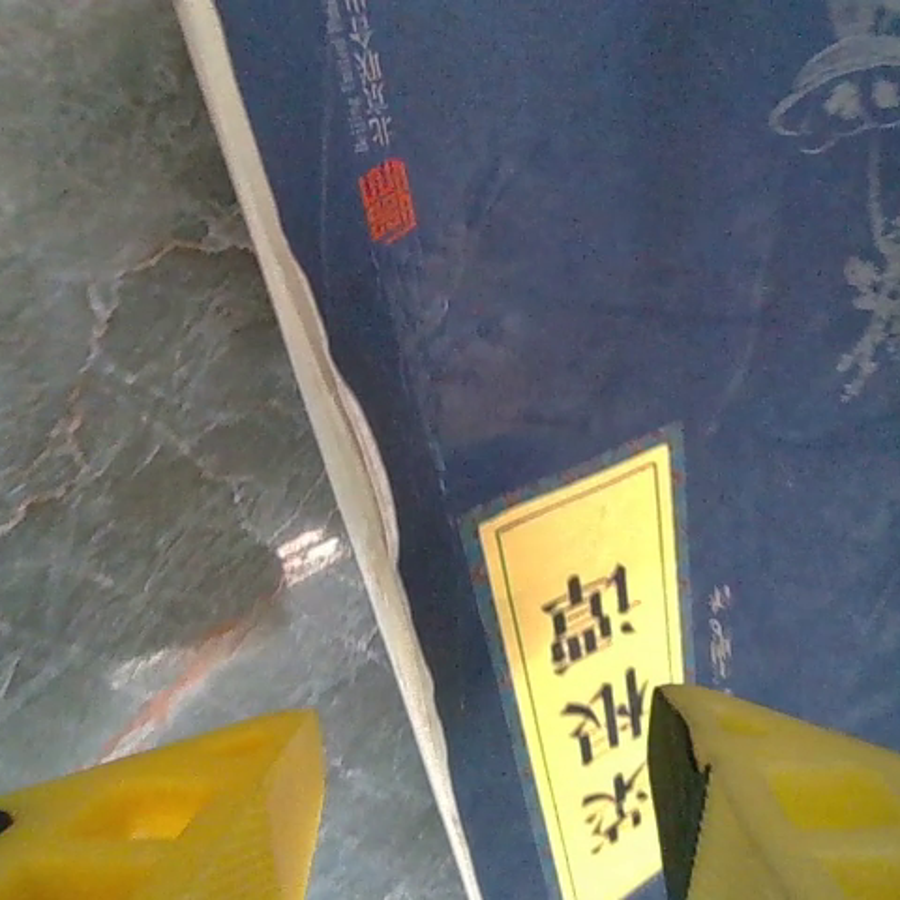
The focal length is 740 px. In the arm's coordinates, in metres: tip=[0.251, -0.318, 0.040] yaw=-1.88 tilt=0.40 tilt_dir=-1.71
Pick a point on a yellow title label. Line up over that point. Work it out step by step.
Yellow title label: pixel (604, 677)
Where the gripper would land: (451, 667)
Error right in the image ≈ 0.025 m
Error up in the image ≈ -0.010 m
Image right, in the arm's axes = (cos(yaw), sin(yaw)) = (cos(-1.88), sin(-1.88)) = (-0.304, -0.953)
Image up, in the arm's axes = (-sin(yaw), cos(yaw)) = (0.953, -0.304)
Move = error right × image right + error up × image up = 0.025 × (-0.304, -0.953) + (-0.010) × (0.953, -0.304) = (-0.017, -0.021) m
Target = tip + move = (0.251, -0.318) + (-0.017, -0.021) = (0.234, -0.339) m
Distance to move = √((-0.017)² + (-0.021)²) = 0.027 m
Lined up to begin with (within 0.02 m)? 0.027 ≥ 0.02, so no
